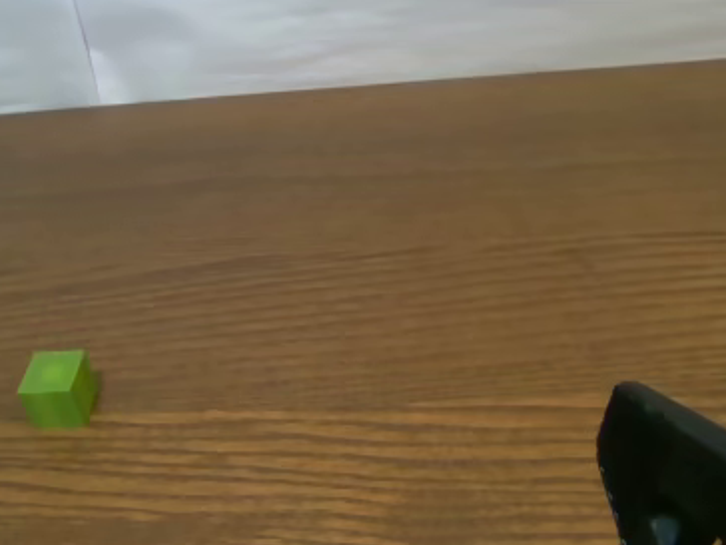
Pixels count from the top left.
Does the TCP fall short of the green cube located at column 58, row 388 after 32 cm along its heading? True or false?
false

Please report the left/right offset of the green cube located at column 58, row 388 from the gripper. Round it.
left 11 cm

